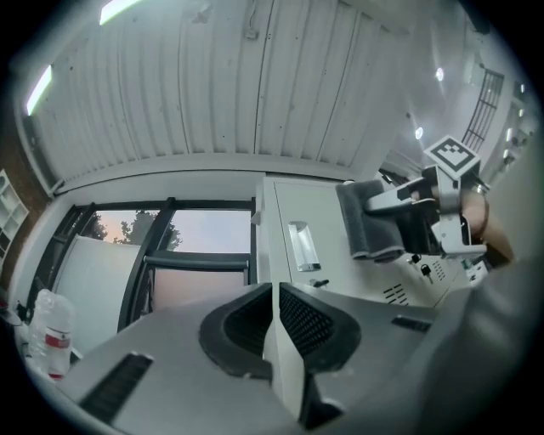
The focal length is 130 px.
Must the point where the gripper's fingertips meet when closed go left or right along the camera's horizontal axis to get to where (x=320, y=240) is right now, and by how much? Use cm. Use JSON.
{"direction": "right", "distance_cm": 8.4}

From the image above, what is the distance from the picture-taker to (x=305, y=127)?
3.767ft

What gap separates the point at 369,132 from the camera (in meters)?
1.097

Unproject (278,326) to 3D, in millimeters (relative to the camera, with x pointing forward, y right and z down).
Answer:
(145, 6, 149)

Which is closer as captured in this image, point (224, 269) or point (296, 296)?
point (296, 296)

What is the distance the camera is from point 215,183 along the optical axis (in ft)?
4.013

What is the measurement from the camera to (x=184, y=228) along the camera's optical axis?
1110 millimetres

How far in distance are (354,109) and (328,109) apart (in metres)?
0.297

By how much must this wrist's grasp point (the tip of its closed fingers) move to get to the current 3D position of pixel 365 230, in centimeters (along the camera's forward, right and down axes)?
(6.3, 13.4, -3.4)

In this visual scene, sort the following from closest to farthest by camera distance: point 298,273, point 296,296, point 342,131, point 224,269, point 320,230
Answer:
point 296,296 < point 298,273 < point 320,230 < point 224,269 < point 342,131

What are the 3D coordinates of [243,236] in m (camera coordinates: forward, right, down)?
(1.141, -0.277, 0.168)

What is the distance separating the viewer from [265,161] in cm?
126.0

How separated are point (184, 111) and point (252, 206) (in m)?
1.201

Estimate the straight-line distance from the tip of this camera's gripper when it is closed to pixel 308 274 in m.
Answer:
0.106

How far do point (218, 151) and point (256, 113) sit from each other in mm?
563

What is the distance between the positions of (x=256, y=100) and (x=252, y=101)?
39 millimetres

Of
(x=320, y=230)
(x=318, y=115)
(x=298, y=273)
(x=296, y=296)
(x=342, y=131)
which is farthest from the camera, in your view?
(x=342, y=131)

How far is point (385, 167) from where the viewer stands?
3524mm

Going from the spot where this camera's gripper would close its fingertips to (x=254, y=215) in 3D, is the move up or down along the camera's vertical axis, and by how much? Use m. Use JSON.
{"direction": "up", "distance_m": 0.065}

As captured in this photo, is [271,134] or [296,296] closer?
[296,296]

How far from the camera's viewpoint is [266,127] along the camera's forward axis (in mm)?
1123

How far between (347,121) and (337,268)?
5.178ft

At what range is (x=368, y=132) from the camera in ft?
3.636

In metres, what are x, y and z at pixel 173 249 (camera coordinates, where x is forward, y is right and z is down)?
(0.946, -0.880, 0.275)

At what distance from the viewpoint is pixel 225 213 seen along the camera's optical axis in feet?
4.303

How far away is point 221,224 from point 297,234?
3.641ft

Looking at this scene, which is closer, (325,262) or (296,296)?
(296,296)
